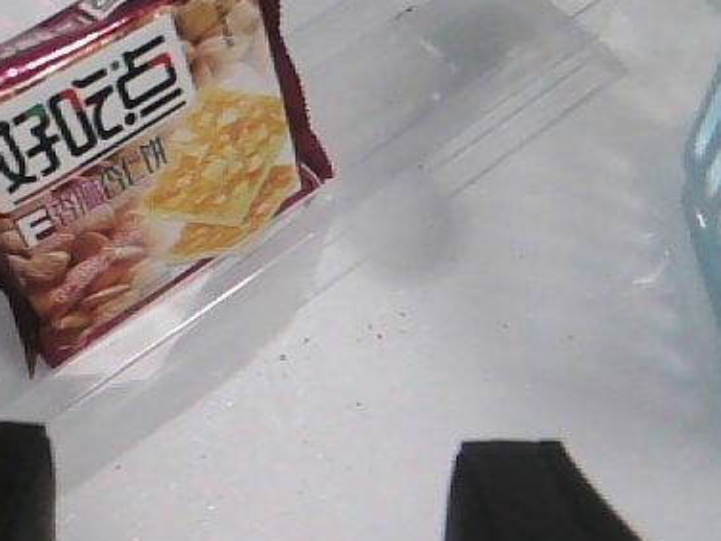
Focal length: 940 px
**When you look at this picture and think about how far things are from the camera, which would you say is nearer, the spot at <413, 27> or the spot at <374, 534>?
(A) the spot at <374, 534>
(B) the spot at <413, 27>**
(A)

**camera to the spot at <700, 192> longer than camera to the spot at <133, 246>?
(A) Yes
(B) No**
(A)

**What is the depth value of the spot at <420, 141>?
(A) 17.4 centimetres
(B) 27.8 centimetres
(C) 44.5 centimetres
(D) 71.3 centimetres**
(C)

